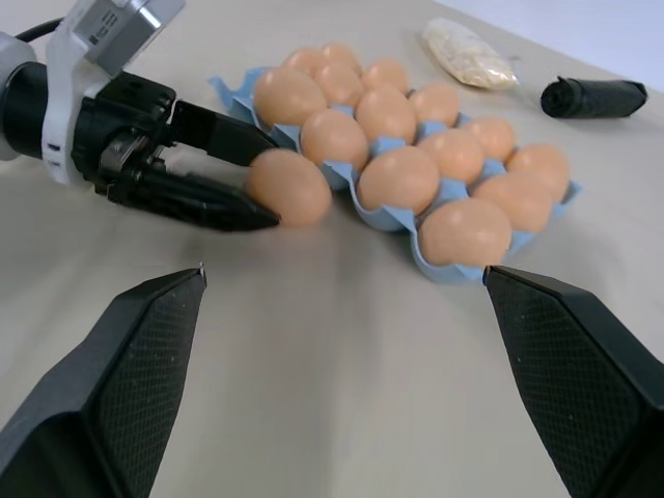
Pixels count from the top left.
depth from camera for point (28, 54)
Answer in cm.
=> Estimated at 19.7 centimetres.
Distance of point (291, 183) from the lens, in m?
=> Approximately 0.228 metres.
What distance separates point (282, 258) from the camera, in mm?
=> Roughly 226 millimetres.
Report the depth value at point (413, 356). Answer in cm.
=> I'd say 19.1 centimetres.
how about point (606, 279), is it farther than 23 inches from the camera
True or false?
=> False.
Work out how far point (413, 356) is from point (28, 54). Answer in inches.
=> My estimate is 9.3 inches.
